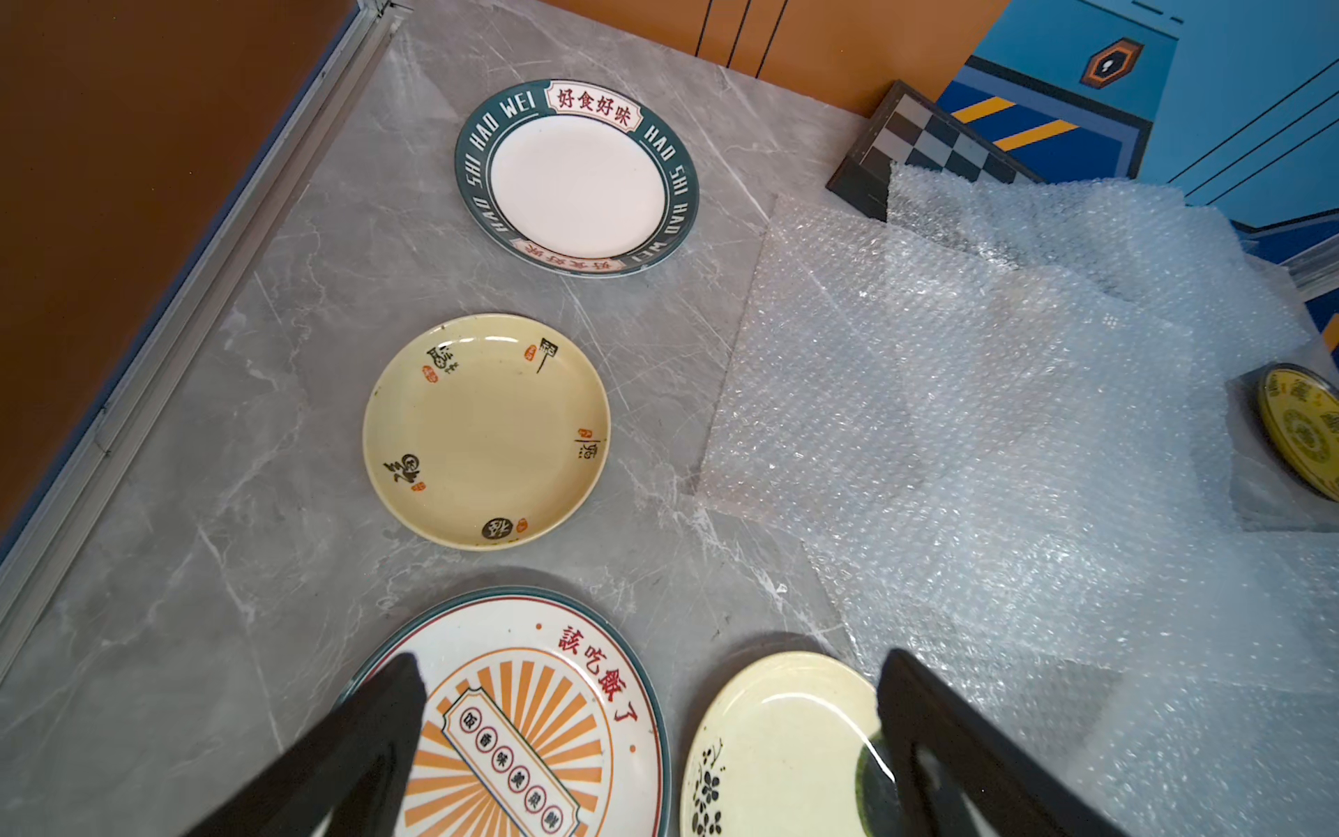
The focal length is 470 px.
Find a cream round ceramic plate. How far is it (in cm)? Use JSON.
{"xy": [485, 420], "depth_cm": 31.4}
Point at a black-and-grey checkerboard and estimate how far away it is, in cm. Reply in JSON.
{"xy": [913, 134], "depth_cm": 47.5}
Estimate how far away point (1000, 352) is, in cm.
42.5
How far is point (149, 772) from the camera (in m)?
0.221
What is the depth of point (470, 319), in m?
0.321
